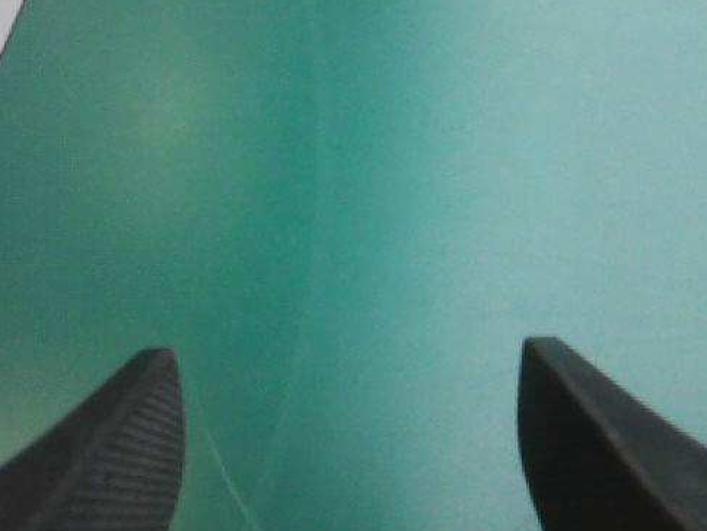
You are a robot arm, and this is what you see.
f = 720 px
Query: Estimate the camera's range to the point at <585, 311>.
a: 0.087 metres
b: 0.177 metres
c: 0.360 metres
d: 0.732 metres
Result: c
Query: How far would I have to move to get from the point at <328, 158> to the point at <203, 110> in a straight line?
a: 0.162 metres
b: 0.341 metres
c: 0.036 metres
d: 0.077 metres
Result: d
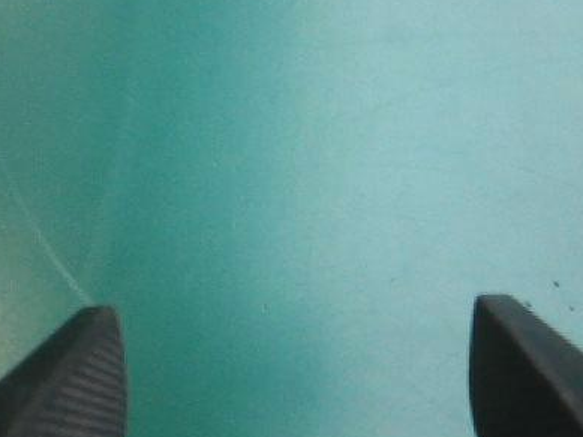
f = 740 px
Query: Estimate the camera's range to the point at <248, 62>.
a: 0.443 metres
b: 0.293 metres
Result: b
Query: How far would I have to move to get from the point at <42, 331> to the point at <248, 62> in a straight line?
a: 0.313 metres
b: 0.128 metres
c: 0.200 metres
Result: b
